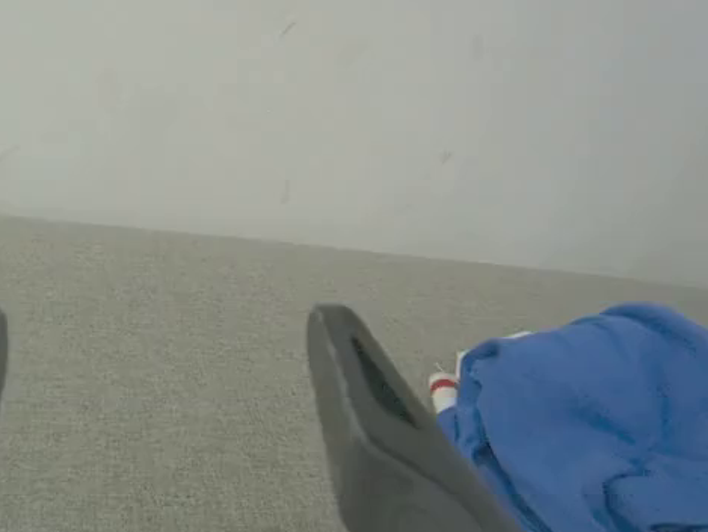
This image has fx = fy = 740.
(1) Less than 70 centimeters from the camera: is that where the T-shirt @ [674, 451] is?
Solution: yep
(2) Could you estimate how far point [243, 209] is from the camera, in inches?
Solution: Somewhere near 24.1 inches.
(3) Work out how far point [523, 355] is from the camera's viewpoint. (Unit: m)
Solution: Estimated at 0.316 meters.
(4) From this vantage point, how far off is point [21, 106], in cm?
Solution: 51.2 centimeters or so.
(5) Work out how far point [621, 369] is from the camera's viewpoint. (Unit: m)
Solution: 0.317 meters.
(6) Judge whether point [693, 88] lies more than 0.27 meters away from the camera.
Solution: yep
